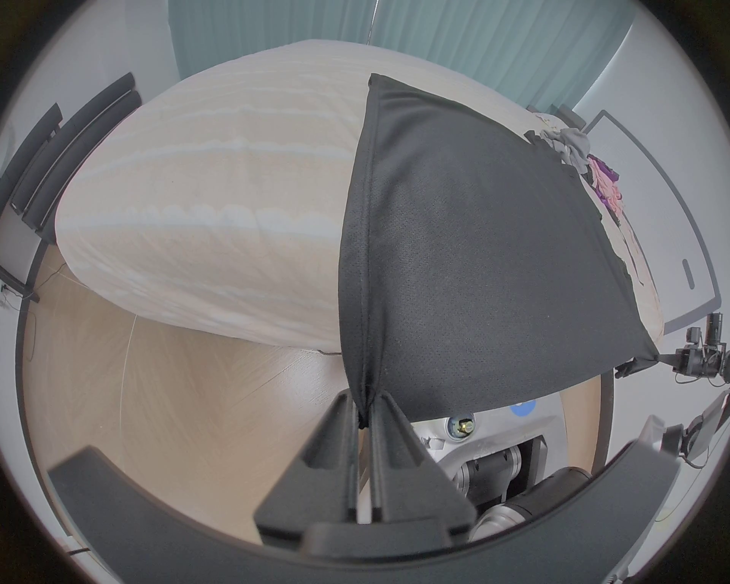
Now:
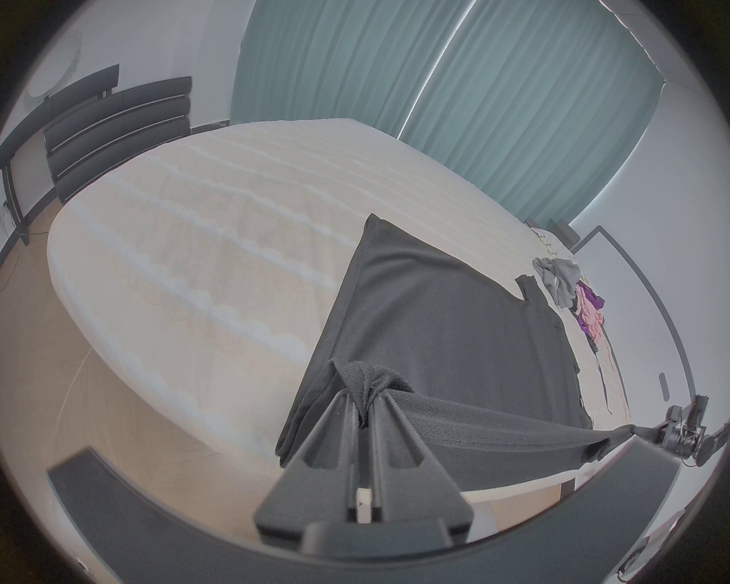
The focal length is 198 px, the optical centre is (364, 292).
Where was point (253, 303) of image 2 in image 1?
[289, 135]
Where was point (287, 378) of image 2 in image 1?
[340, 171]
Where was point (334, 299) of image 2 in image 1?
[361, 126]
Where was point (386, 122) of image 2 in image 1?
[351, 33]
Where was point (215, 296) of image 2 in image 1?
[251, 139]
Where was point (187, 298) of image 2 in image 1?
[223, 148]
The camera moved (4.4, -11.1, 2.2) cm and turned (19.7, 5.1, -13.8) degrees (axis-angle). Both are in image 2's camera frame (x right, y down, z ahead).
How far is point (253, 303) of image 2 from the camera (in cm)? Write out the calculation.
Match in image 1: (289, 135)
Lens distortion: too large to triangulate
Depth by eye ~ 16.1 cm
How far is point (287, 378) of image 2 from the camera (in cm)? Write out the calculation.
Match in image 1: (340, 171)
Lens distortion: too large to triangulate
Depth by eye ~ 13.9 cm
